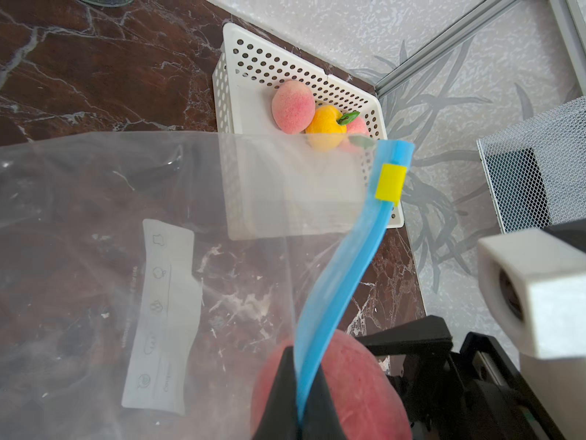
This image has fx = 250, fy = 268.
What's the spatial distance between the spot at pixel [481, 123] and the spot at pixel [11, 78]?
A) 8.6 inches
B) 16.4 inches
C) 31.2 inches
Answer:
C)
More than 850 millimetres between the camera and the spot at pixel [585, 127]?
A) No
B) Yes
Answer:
A)
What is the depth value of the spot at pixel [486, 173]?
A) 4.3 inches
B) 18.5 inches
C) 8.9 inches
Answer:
B)
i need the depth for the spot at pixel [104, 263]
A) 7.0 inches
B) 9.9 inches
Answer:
B)
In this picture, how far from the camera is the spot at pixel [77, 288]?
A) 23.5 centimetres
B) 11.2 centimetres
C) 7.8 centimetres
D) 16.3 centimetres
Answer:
A)
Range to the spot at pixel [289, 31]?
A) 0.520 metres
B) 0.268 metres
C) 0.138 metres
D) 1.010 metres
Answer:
A)
